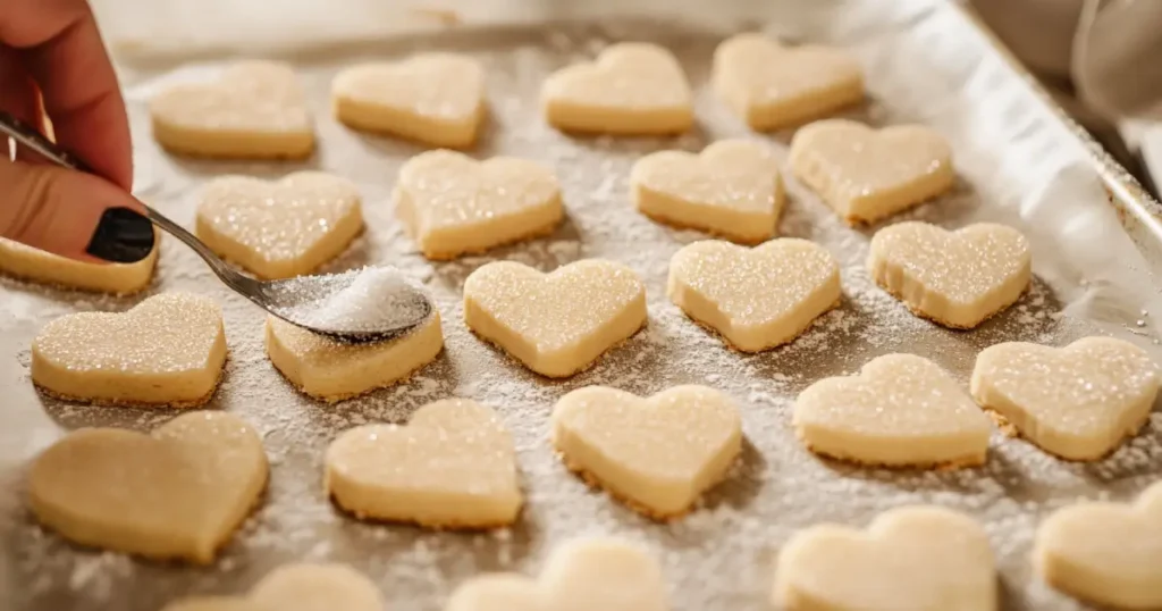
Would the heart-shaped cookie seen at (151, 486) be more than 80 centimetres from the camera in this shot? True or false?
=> false
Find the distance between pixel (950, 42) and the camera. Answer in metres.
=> 0.486 metres
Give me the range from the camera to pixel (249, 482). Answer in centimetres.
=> 34.3 centimetres
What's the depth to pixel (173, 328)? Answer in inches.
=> 14.9 inches
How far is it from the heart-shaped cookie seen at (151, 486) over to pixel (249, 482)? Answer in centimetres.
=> 1.9 centimetres
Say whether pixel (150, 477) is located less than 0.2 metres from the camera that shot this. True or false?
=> false
